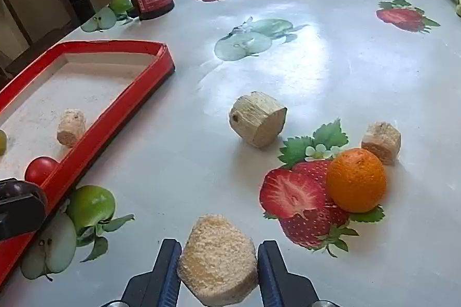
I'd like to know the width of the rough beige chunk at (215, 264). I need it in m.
Close to 0.028 m.
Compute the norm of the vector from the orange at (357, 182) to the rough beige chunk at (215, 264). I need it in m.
Straight line: 0.091 m.
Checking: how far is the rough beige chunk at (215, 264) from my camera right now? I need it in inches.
Maybe 4.1 in.
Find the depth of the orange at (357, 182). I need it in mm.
Maybe 153 mm.
